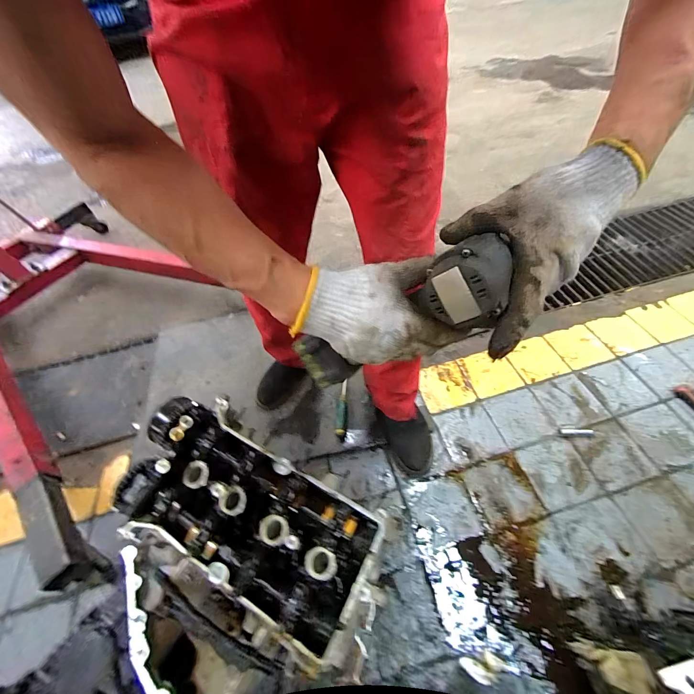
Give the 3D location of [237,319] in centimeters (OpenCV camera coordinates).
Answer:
(-40.9, -10.1, 116.8)

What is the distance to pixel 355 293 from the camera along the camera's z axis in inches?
11.33

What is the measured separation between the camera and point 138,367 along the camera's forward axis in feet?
3.582

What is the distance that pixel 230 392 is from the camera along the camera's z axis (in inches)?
39.34

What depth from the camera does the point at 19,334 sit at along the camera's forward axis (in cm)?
124.3

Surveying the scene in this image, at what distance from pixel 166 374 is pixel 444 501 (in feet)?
3.093

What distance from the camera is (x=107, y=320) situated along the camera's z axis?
1269mm

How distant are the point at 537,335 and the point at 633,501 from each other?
1.596 ft

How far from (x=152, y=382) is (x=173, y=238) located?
929 mm

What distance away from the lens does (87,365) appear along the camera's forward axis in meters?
1.131

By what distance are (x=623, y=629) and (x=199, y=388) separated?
3.771 ft

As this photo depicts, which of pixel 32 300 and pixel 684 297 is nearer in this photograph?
pixel 684 297

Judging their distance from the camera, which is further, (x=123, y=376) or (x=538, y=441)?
(x=123, y=376)

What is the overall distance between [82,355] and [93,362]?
8.1 centimetres

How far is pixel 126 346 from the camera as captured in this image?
116.1 centimetres

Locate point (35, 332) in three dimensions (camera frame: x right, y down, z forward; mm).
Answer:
(-1266, -57, 1265)

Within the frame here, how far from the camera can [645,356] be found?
3.065ft

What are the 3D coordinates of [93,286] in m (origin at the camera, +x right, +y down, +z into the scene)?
(-1.132, -0.273, 1.394)

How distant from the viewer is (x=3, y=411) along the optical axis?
0.823 m

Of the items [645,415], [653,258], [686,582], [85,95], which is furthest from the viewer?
[653,258]

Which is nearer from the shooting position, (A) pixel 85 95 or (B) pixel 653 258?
(A) pixel 85 95

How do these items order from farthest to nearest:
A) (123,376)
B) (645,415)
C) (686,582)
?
(123,376)
(645,415)
(686,582)

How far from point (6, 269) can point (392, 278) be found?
1666 millimetres
